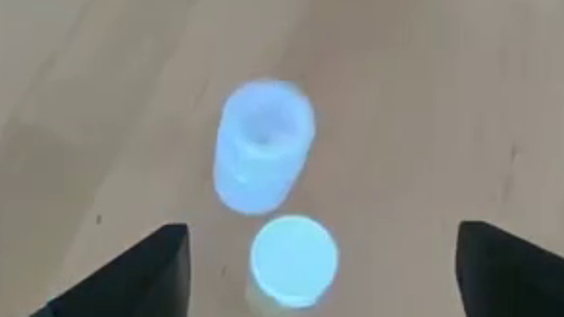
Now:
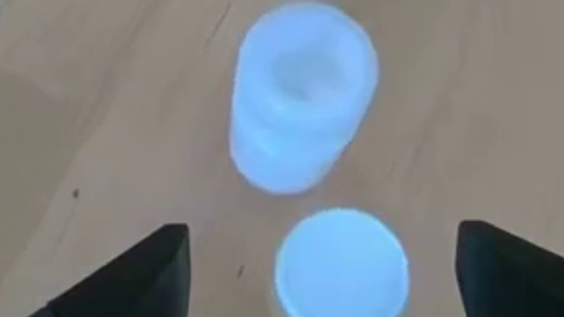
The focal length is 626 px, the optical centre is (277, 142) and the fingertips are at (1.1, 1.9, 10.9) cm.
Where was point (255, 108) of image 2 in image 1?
[231, 152]
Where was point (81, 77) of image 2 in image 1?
[101, 131]
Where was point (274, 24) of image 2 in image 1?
[244, 96]
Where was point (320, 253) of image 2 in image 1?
[280, 246]
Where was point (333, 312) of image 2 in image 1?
[288, 282]
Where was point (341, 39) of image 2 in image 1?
[292, 106]
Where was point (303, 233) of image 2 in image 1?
[267, 232]
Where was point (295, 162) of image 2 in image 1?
[260, 189]
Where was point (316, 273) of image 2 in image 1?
[277, 259]
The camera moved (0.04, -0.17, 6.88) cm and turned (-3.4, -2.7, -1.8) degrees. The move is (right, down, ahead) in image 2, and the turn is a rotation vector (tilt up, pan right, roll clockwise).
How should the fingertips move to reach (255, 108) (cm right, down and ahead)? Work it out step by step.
In image 1: (231, 152)
Lens distortion: small
With the camera's turn undone = (231, 152) rotated by (3.4, 2.7, 1.8) degrees = (261, 114)
Parallax in x = 261 - 255 = 6 px, too small to triangulate
Depth ≈ 13.6 cm
Right of the camera = (x - centre x) · depth / focal length = (255 - 277) · 13.6 / 626 = -0.5 cm
Down from the camera = (y - centre y) · depth / focal length = (108 - 142) · 13.6 / 626 = -0.7 cm
Offset = (right, down, depth) - fingertips = (-0.5, -0.7, 13.6) - (1.1, 1.9, 10.9) = (-1.6, -2.6, 2.7) cm
Between the fingers? no
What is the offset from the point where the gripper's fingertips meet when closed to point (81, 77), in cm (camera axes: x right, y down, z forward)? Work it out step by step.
In image 1: (101, 131)
Lens distortion: small
With the camera's turn undone = (101, 131) rotated by (3.4, 2.7, 1.8) degrees = (133, 89)
Parallax in x = 133 - 81 = 52 px
Pixels from centre = 133 - 277 = -144 px
Depth = (focal length · move right - pixels from centre · move ahead) / parallax = (626 · 0.04 - (-144) · 6.88) / 52 = (25.04 - (-990.72)) / 52 = 1015.76 / 52 = 19.5 cm
Right of the camera = (x - centre x) · depth / focal length = (81 - 277) · 19.5 / 626 = -6.1 cm
Down from the camera = (y - centre y) · depth / focal length = (77 - 142) · 19.5 / 626 = -2.0 cm
Offset = (right, down, depth) - fingertips = (-6.1, -2.0, 19.5) - (1.1, 1.9, 10.9) = (-7.2, -3.9, 8.6) cm
Between the fingers? no
